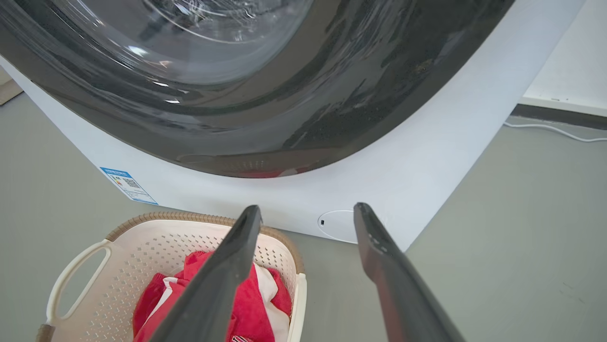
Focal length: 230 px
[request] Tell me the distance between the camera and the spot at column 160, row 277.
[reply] 14.1 in
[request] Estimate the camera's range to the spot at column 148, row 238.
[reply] 13.0 in
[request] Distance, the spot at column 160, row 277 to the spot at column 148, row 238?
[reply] 3.0 in
